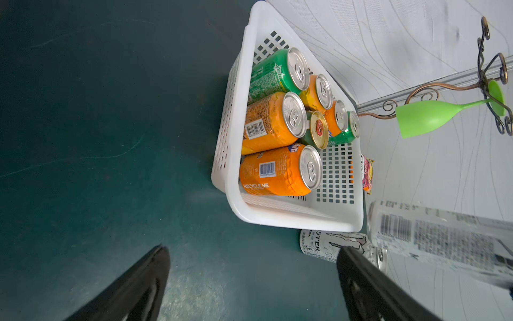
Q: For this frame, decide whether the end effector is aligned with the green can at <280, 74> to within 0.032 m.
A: No
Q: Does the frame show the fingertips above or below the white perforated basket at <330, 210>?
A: Below
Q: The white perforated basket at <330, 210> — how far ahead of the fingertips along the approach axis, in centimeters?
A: 23.9 cm
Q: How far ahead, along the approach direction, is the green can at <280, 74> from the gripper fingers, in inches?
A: 7.2 in
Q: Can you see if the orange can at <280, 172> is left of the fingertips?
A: No
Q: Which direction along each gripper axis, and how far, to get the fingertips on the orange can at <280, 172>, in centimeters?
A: Right 3.3 cm, then down 3.0 cm, then forward 12.8 cm
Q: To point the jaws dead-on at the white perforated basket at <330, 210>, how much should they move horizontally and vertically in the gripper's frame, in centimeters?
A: Right 16.9 cm, then down 19.0 cm
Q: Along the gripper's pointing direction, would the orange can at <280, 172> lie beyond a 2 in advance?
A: Yes
